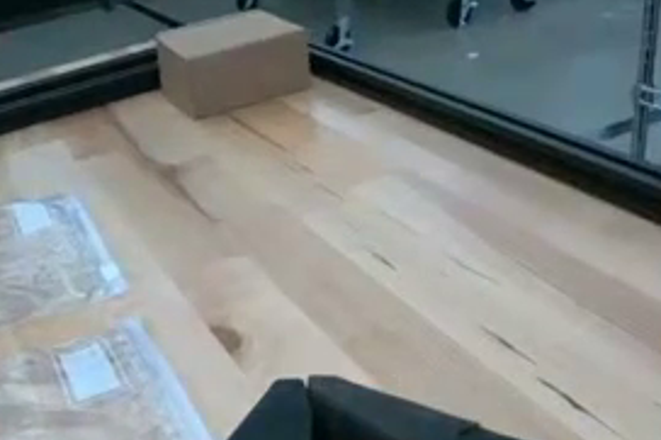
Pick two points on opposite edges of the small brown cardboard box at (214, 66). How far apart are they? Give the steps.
Actual size ≈ 12.5 cm
Opposite edges: (162, 80), (308, 43)
Apparent size = √((308 - 162)² + (80 - 43)²) = 151 px
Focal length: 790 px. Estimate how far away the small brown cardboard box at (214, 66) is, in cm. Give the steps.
Depth = focal length · actual size / apparent size = 790 · 12.5 / 151 = 65.4 cm
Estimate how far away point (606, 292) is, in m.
0.354
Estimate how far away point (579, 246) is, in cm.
38.8
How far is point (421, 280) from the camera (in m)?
0.385
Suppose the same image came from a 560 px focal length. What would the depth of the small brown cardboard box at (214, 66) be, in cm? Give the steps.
Depth = focal length · actual size / apparent size = 560 · 12.5 / 151 = 46.4 cm
